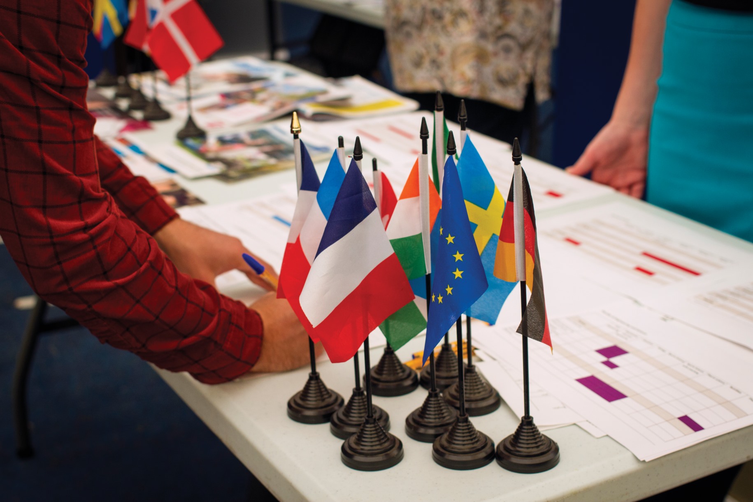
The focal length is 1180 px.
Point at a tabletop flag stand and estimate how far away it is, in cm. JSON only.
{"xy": [451, 311], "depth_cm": 93.0}
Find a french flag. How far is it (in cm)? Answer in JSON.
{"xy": [352, 273], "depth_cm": 93.3}
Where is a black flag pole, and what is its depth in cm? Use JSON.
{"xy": [461, 433], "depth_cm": 95.6}
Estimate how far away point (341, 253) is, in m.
0.928
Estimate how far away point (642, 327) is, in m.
1.163
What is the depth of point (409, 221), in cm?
96.9
